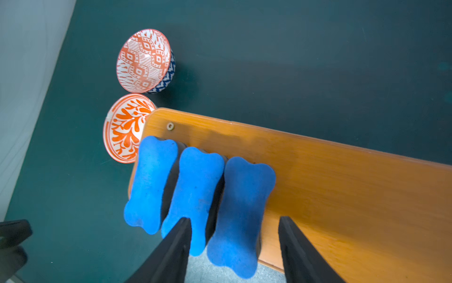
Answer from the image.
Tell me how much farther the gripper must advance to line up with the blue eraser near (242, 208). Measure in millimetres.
12 mm.
